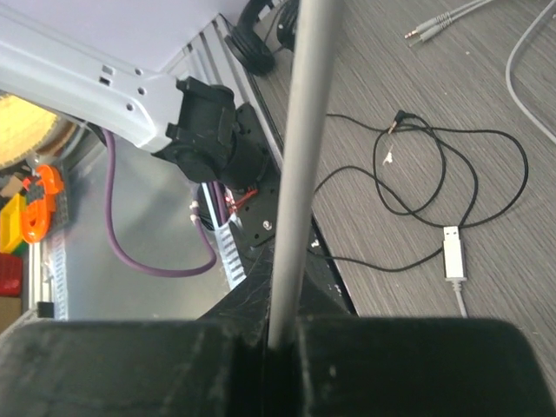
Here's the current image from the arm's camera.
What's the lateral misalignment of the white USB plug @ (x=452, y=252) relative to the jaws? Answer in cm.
14.5 cm to the right
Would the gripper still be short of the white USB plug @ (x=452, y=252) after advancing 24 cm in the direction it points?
No
